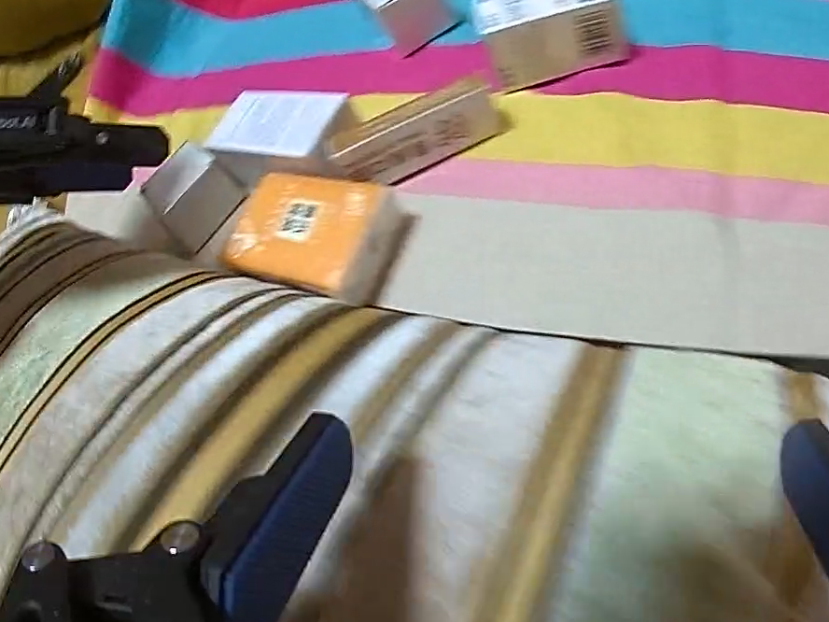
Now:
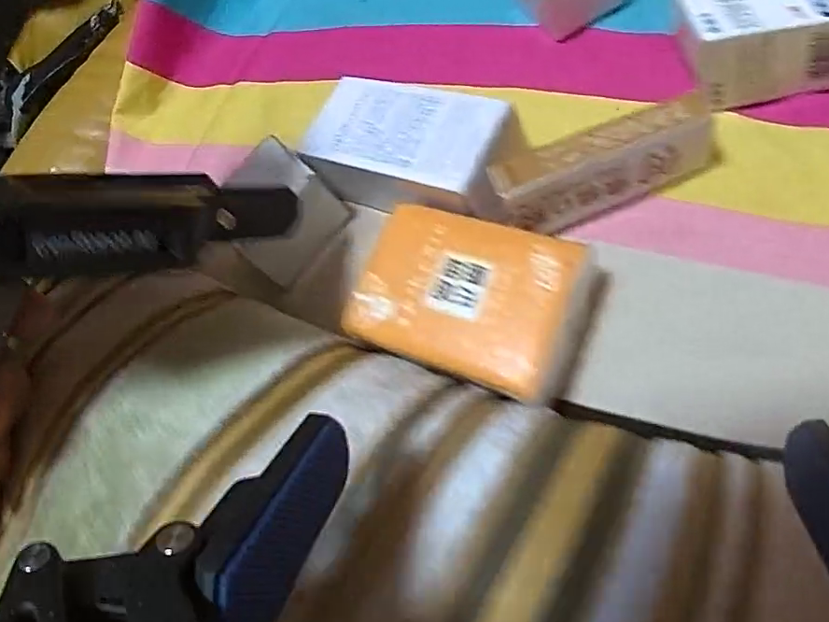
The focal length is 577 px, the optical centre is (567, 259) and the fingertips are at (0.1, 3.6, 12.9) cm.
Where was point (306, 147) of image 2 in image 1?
[210, 142]
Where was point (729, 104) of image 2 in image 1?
[522, 84]
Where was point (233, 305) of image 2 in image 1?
[141, 256]
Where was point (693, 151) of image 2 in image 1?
[480, 117]
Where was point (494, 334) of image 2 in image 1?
[317, 251]
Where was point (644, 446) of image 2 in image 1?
[396, 323]
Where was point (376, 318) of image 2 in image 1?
[244, 249]
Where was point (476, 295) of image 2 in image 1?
[308, 224]
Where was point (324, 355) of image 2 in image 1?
[194, 277]
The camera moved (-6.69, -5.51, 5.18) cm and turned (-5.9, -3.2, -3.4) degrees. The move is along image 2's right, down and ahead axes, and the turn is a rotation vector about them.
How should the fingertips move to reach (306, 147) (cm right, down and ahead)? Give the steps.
In image 1: (210, 142)
Lens distortion: too large to triangulate
Depth: about 20.9 cm
Right of the camera: about -10.4 cm
Down from the camera: about -4.5 cm
From the fingertips = (right, down, depth) - fingertips = (-10.4, -4.5, 20.9) - (0.1, 3.6, 12.9) = (-10.5, -8.1, 8.0) cm
Is that point where the fingertips would close? no
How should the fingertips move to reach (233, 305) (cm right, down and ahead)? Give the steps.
In image 1: (141, 256)
Lens distortion: too large to triangulate
Depth: about 18.5 cm
Right of the camera: about -12.2 cm
Down from the camera: about 1.7 cm
From the fingertips = (right, down, depth) - fingertips = (-12.2, 1.7, 18.5) - (0.1, 3.6, 12.9) = (-12.3, -1.9, 5.6) cm
Is that point where the fingertips would close? no
